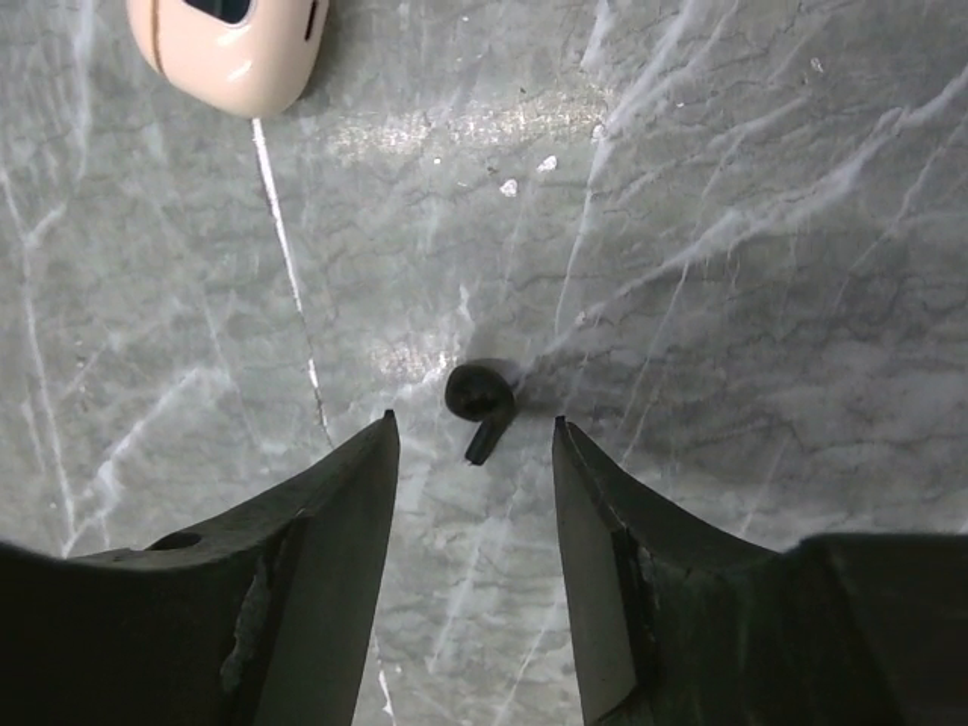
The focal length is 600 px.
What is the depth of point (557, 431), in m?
0.14
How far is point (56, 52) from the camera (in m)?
0.17
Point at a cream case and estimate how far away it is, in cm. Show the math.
Pixel: (239, 56)
Endpoints: (145, 58), (315, 58)
Size in the image = 315 - 145 = 170 px
Real size ≈ 4.0 cm
Depth = focal length · real size / size in the image = 600 · 4.0 / 170 = 14.1 cm
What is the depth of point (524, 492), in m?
0.17
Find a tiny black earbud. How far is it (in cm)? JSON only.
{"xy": [478, 394], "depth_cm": 15.6}
